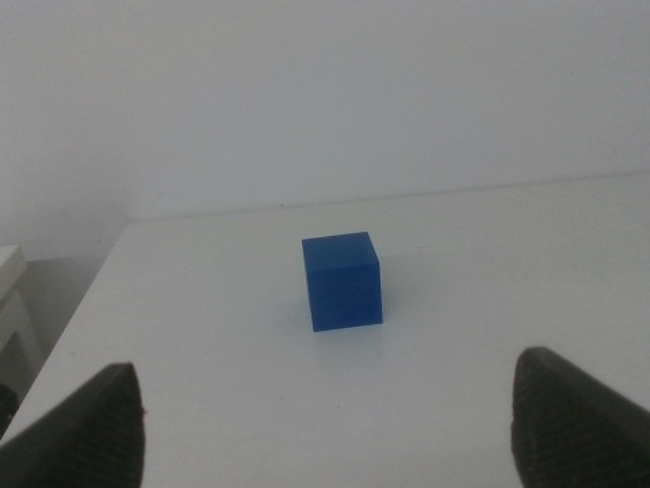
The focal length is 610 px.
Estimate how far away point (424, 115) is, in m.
0.606
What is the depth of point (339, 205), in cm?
64.0
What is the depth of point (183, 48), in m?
0.569
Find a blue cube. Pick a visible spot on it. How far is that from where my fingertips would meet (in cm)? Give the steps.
Where the fingertips would meet: pixel (332, 403), depth: about 11.9 cm
Blue cube: pixel (341, 281), depth: about 41.8 cm
Forward = object depth - fingertip depth = 41.8 - 11.9 = 29.9 cm
Right of the fingertips: about 1.7 cm
Down from the fingertips: about -0.5 cm
Distance = sqrt(forward^2 + right^2 + down^2) = sqrt(29.9^2 + 1.7^2 + (-0.5)^2) = 30.0 cm
